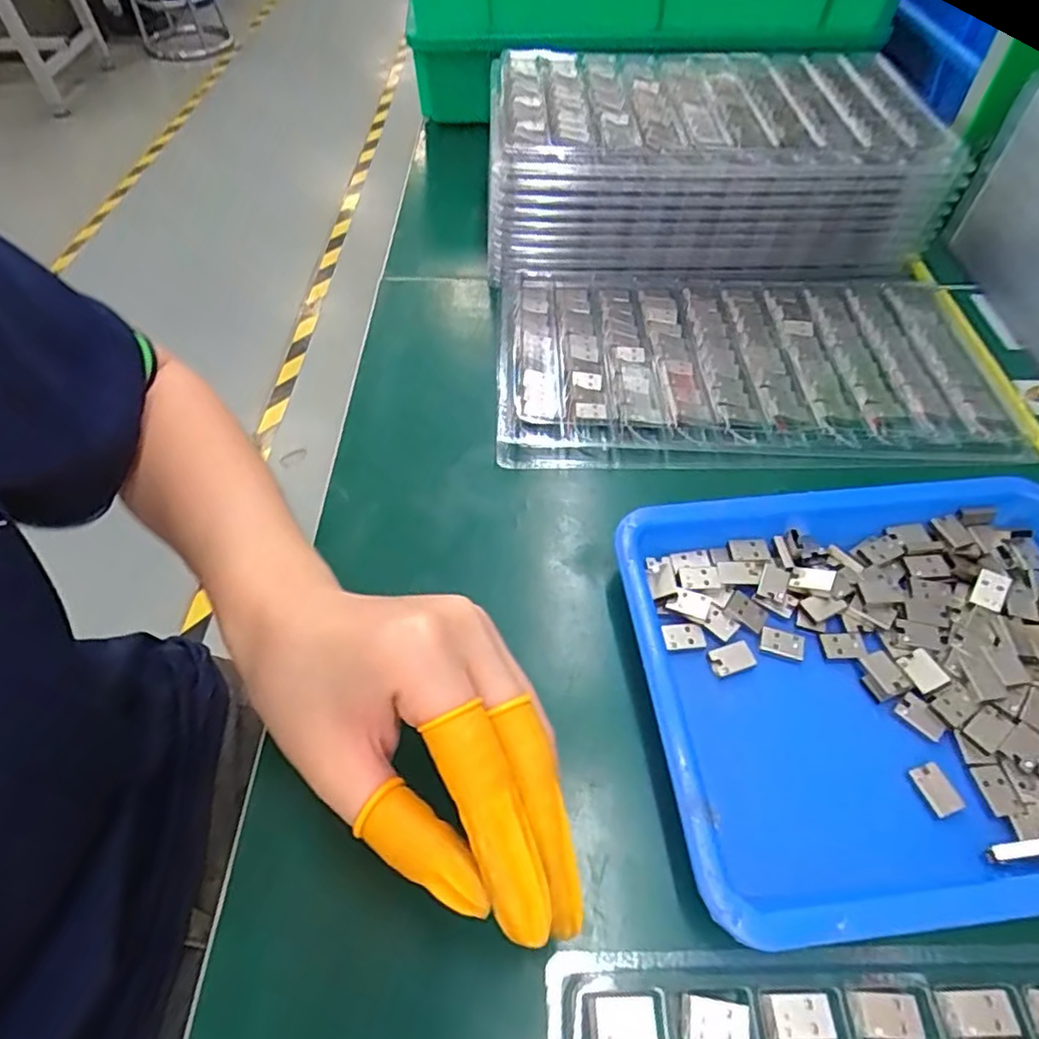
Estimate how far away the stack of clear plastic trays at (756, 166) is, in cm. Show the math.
Opposite edges: (487, 169), (967, 166)
True span ≈ 35.5 cm
Span in pixels = √((967 − 487)² + (169 − 166)²) = 480 px
Focal length ≈ 640 px
Depth = focal length × true span / span in pixels = 640 × 35.5 / 480 = 47.3 cm
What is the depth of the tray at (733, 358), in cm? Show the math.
Opposite edges: (496, 415), (1014, 418)
True span ≈ 32.0 cm
Span in pixels = √((1014 − 496)² + (418 − 415)²) = 518 px
Depth = focal length × true span / span in pixels = 640 × 32.0 / 518 = 39.5 cm
